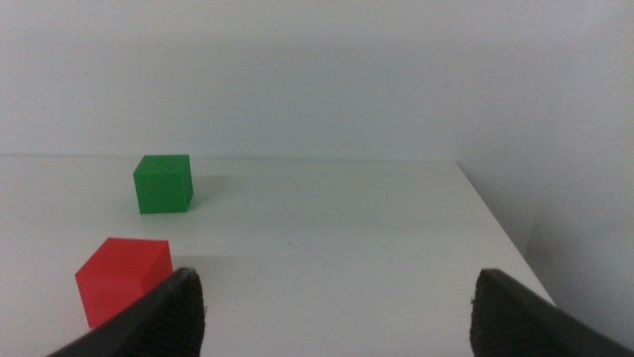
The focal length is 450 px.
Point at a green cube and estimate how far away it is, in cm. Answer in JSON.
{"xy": [163, 183], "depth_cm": 49.5}
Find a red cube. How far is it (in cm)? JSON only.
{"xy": [124, 281], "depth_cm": 33.1}
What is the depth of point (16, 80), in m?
0.60
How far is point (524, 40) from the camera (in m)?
0.59
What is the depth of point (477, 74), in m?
0.61
